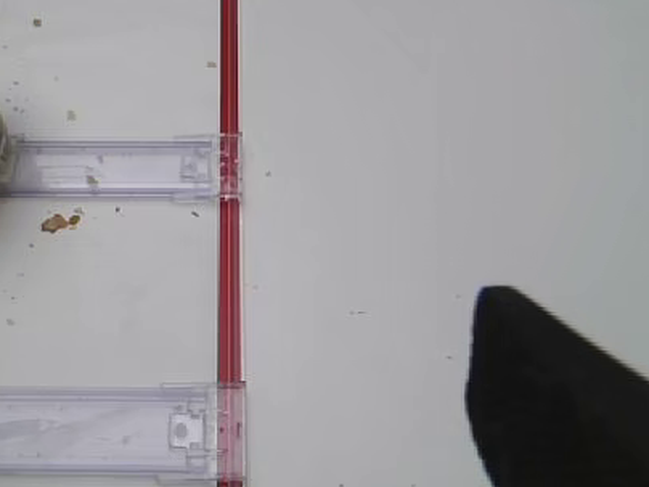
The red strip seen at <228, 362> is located 9.4 inches from the end effector's fingertips.
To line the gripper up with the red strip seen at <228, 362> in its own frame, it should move 0.2 inches right and 5.9 inches down.
